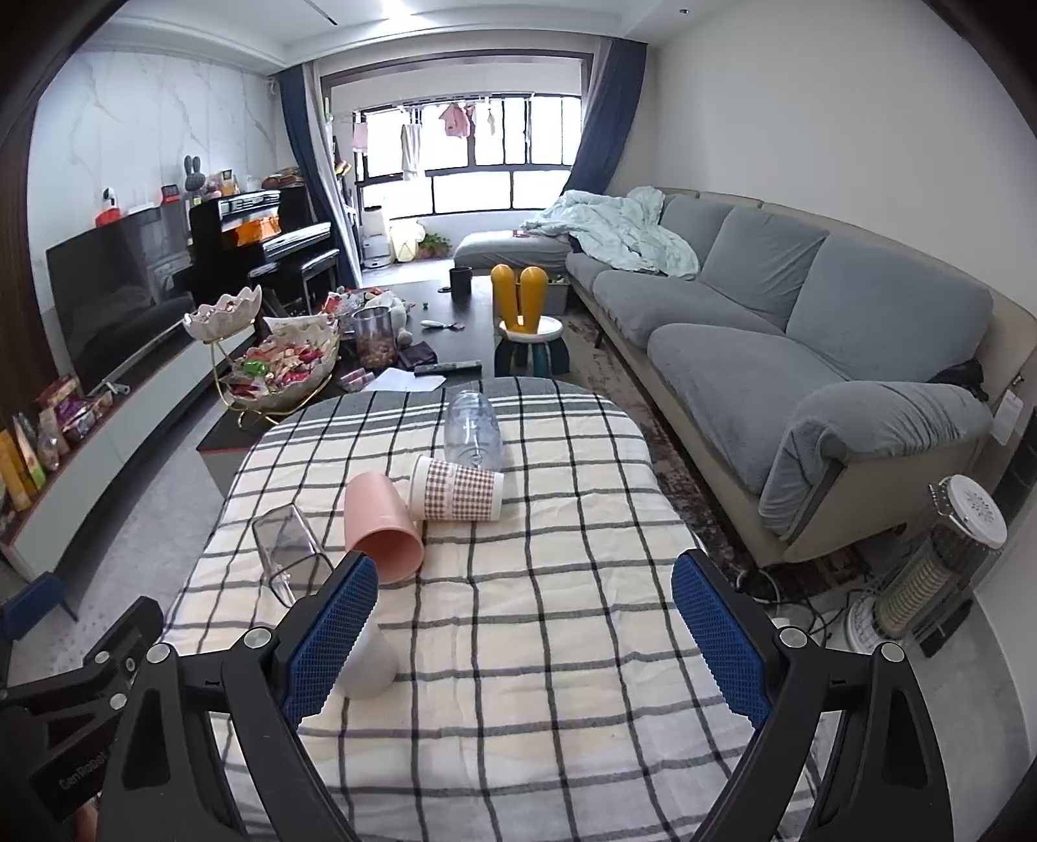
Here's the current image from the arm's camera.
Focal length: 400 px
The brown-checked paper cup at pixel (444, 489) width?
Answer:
Approximately 5.6cm.
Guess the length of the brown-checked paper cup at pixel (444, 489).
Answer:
That's around 9.2cm.
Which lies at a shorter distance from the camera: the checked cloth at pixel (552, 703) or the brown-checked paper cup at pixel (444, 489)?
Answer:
The checked cloth sits closer.
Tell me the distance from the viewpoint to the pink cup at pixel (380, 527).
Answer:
32.5cm or so.
